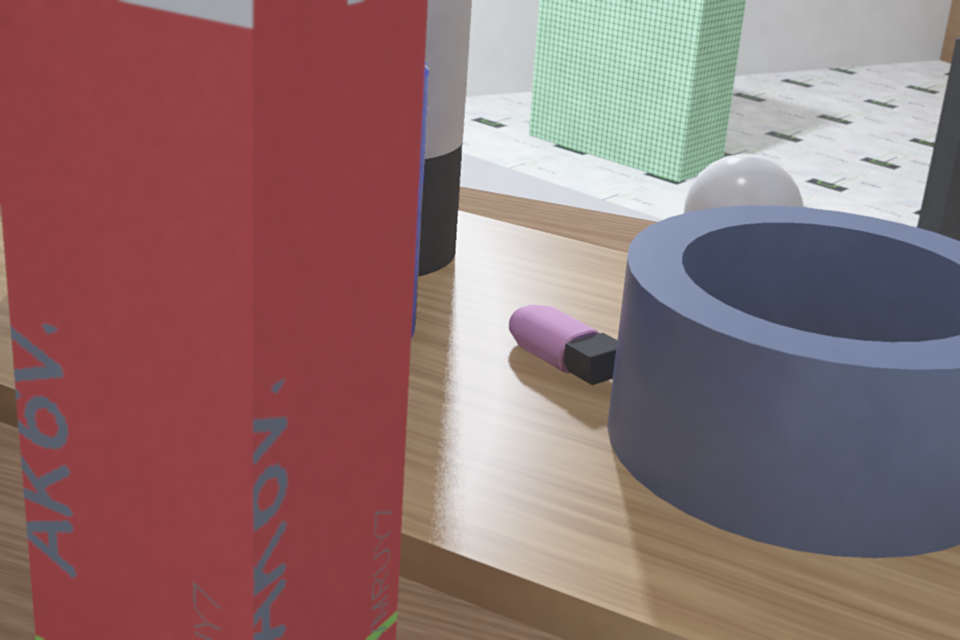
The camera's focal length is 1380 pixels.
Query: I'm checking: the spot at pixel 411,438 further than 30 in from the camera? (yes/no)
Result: no
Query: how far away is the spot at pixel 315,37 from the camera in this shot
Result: 6.7 in
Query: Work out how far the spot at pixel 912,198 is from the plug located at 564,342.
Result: 109.4 in
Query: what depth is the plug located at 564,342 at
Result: 15.1 in
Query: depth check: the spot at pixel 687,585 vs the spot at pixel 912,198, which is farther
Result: the spot at pixel 912,198
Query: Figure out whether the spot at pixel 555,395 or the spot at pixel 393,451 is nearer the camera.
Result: the spot at pixel 393,451
